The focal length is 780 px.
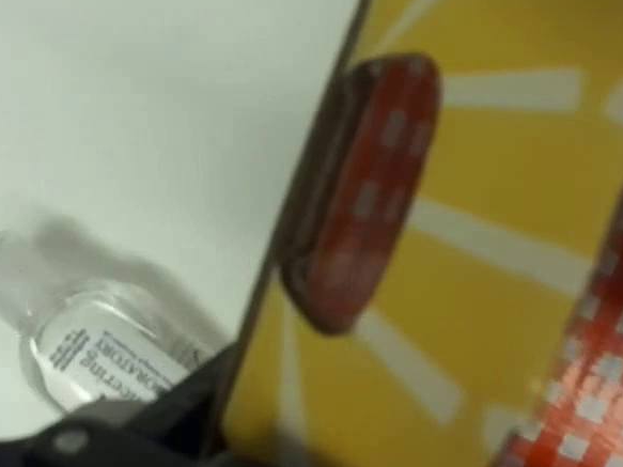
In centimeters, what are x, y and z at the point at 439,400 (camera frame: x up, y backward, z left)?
(-1.7, -8.2, -1.3)

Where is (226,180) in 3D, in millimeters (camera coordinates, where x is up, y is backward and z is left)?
(15, -215, 24)

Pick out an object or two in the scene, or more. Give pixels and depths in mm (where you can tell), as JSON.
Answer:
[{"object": "yellow end handle", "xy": [493, 173], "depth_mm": 82}, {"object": "clear bottle", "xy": [97, 345]}]

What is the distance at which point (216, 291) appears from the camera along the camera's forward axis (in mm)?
215

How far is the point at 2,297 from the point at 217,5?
100mm

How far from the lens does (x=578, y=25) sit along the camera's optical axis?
0.262ft

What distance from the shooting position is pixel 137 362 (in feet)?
0.648

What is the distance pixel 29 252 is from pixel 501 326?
0.180m

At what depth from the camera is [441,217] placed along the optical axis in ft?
0.280

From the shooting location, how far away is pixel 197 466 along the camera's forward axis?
96 mm

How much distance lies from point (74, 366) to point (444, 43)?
0.141 meters

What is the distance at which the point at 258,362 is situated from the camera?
0.097 m

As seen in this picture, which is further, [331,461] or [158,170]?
[158,170]

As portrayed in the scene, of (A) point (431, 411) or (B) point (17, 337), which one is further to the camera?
(B) point (17, 337)

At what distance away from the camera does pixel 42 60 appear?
0.751 ft

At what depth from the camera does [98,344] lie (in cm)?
19.8

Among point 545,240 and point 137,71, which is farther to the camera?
point 137,71
